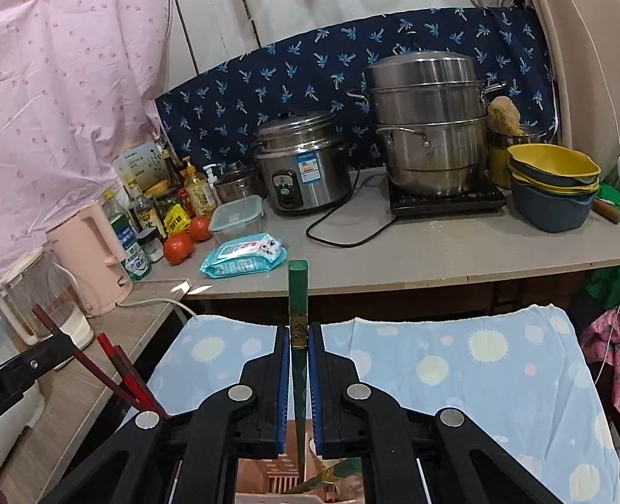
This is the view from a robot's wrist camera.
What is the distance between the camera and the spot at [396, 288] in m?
0.506 m
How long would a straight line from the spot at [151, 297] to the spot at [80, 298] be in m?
0.193 m
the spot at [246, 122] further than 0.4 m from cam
yep
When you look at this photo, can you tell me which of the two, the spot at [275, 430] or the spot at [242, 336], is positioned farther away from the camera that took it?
the spot at [242, 336]
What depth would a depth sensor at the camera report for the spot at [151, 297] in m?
0.594 m
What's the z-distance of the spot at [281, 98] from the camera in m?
0.922 m
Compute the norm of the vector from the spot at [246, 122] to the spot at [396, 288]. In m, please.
0.825 m
